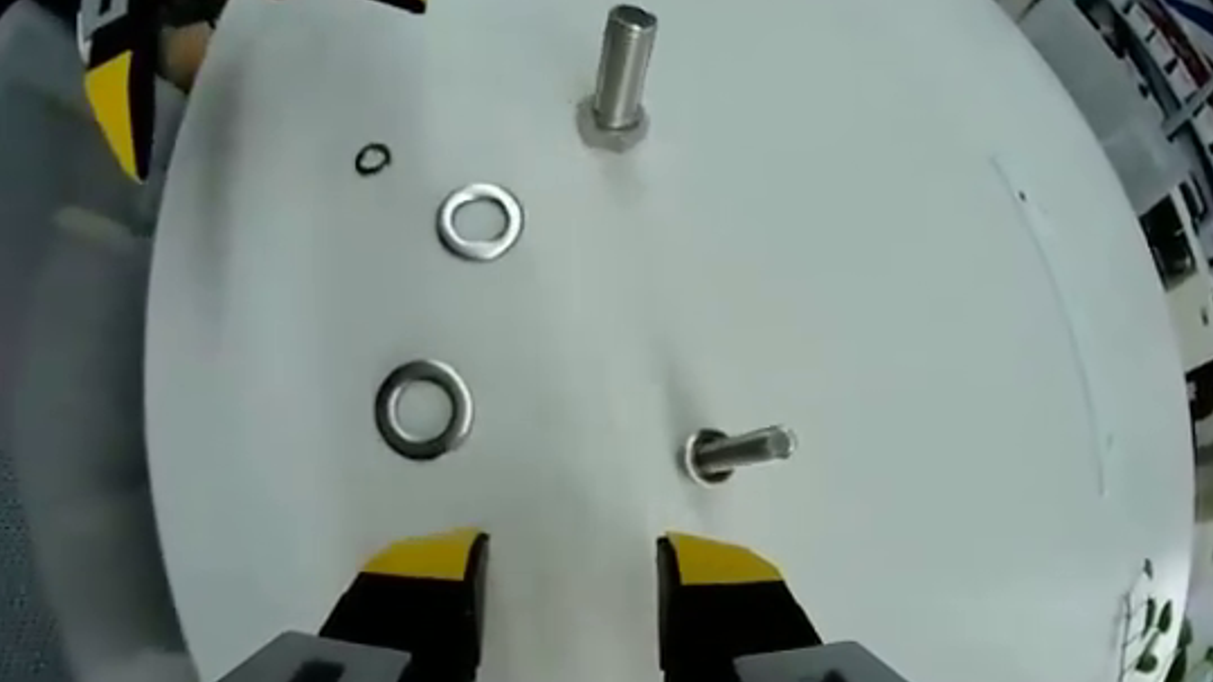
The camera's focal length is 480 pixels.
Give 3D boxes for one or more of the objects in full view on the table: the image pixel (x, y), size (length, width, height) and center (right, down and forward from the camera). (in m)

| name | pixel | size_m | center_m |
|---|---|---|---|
| silver metal bolt | [710, 458] | [0.019, 0.015, 0.060] | [0.040, 0.035, 0.141] |
| silver metal bolt | [613, 118] | [0.028, 0.022, 0.066] | [0.009, -0.103, 0.176] |

